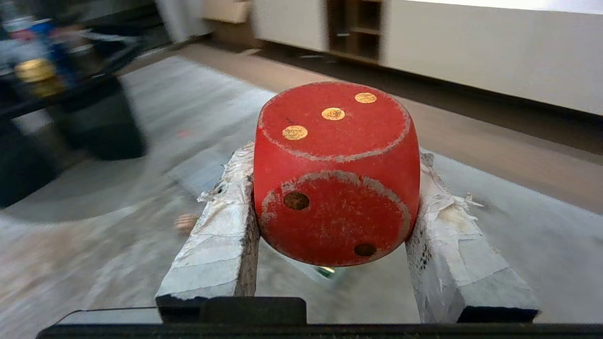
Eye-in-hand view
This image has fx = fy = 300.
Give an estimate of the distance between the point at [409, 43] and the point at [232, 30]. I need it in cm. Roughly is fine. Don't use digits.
One hundred forty-nine centimetres
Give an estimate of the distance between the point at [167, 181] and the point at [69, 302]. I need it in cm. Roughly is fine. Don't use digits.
Forty-nine centimetres
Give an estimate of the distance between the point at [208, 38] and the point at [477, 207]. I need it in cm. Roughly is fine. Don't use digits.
Two hundred forty-six centimetres
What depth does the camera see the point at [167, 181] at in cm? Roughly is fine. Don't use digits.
One hundred seventeen centimetres
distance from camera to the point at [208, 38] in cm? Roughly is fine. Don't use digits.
Two hundred fifty-seven centimetres
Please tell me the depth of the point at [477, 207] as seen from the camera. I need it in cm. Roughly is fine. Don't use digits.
Ninety-three centimetres
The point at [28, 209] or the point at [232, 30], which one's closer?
The point at [28, 209]
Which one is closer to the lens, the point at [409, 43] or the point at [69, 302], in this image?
The point at [69, 302]
